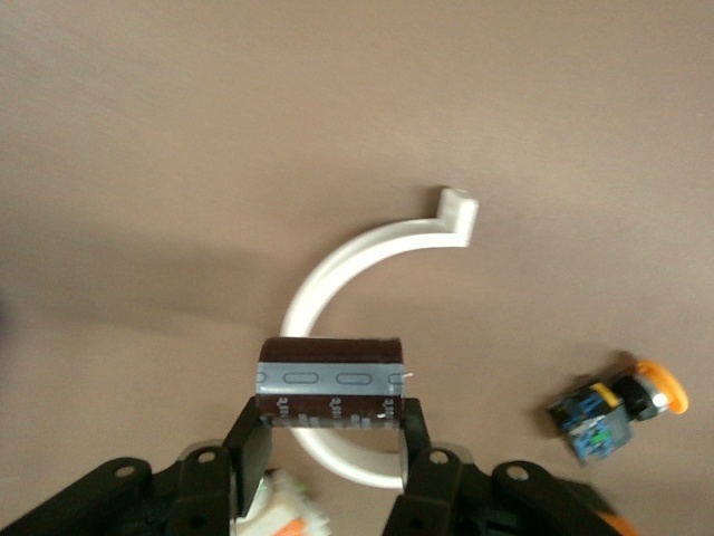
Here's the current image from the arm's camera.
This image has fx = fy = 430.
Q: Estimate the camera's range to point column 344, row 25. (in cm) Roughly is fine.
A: 20
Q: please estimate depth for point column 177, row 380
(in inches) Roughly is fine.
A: 9
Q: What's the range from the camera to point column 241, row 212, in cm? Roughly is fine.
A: 22
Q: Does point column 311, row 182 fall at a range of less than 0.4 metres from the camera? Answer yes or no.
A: yes
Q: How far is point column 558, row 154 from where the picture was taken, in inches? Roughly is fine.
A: 9
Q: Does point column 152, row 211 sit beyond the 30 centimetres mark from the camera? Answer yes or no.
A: no
